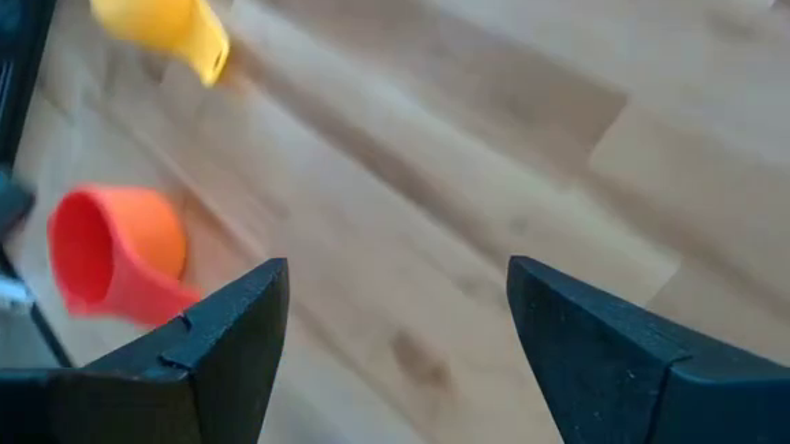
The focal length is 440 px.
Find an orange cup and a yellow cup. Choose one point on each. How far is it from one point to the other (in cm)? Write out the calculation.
Orange cup: pixel (116, 237), depth ~ 25.9 cm
Yellow cup: pixel (151, 7), depth ~ 28.6 cm
Gap across the image ~ 14.8 cm
Depth gap = 28.6 - 25.9 = 2.7 cm
Straight-line distance = sqrt(gap across the image**2 + depth gap**2) = sqrt(14.8**2 + 2.7**2) = 15.0 cm
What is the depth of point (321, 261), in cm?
25.1
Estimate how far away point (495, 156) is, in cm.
19.9
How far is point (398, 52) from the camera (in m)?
0.223
